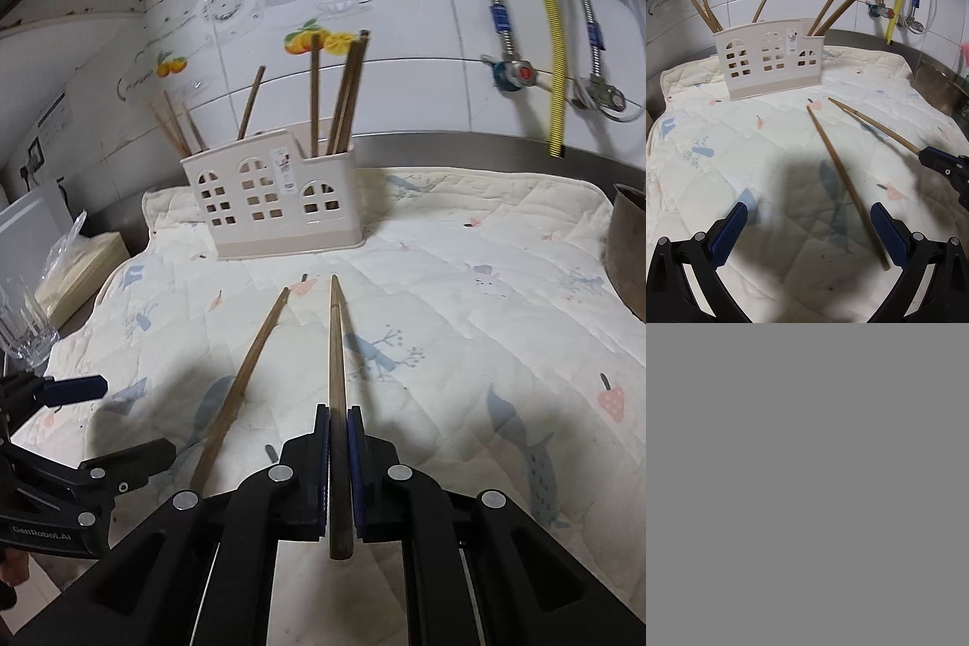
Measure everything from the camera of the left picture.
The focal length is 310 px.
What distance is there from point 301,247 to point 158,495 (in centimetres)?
28.1

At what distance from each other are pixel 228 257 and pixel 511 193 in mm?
375

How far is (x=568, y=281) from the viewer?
220 mm

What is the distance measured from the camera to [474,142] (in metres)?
0.30

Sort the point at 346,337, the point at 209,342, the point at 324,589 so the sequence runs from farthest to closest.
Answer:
the point at 209,342
the point at 346,337
the point at 324,589

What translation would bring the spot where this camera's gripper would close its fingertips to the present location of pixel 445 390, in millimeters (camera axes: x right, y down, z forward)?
(67, -3, 42)

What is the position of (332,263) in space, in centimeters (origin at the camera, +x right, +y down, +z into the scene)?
(0.9, -6.1, 31.2)

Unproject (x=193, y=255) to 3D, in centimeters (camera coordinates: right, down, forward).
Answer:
(-18.7, -9.9, 40.8)

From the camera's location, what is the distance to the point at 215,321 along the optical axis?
272 mm

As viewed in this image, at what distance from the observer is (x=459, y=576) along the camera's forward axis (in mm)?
38

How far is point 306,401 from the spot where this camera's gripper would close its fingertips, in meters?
0.06

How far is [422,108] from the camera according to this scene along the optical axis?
1.027 ft

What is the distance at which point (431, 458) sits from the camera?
13.9 centimetres

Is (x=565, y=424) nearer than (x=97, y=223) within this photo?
Yes

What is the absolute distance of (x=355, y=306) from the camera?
247 mm

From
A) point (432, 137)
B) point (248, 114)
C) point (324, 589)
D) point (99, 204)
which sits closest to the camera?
point (324, 589)

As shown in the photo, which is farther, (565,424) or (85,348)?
(85,348)

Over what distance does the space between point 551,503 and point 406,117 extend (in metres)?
0.43

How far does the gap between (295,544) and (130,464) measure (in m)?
0.09

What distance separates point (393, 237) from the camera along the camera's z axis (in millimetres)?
334

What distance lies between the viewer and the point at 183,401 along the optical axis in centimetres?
20.3

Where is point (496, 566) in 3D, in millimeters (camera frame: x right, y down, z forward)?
(35, 49, 40)

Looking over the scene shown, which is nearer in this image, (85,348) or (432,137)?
(85,348)

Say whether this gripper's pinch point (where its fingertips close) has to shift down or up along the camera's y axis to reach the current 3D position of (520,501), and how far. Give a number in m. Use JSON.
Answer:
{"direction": "down", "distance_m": 0.043}

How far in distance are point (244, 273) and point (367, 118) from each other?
26.4 cm

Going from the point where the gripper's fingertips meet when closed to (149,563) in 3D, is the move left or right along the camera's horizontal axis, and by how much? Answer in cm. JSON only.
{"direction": "left", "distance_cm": 4.5}

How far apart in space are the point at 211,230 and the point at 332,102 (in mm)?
237
